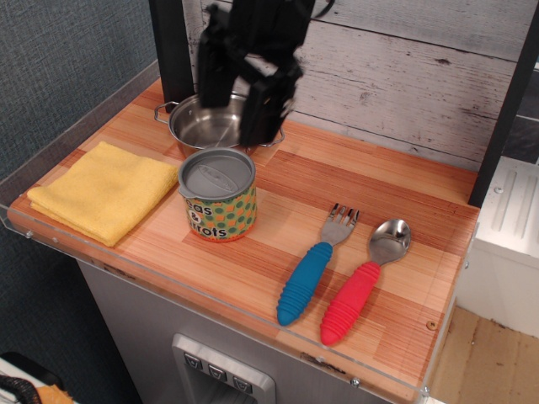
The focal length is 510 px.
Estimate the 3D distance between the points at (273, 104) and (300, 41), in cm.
5.2
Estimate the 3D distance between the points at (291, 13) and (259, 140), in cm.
8.5
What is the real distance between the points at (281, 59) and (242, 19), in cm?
3.5
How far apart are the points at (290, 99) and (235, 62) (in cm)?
5.5
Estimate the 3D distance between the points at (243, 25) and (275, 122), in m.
0.066
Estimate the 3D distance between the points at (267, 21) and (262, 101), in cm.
4.9
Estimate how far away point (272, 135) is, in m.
0.352
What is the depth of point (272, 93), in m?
0.317
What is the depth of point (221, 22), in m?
0.341
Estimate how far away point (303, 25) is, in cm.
33.3
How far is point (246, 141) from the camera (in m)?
0.341
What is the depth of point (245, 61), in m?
0.345
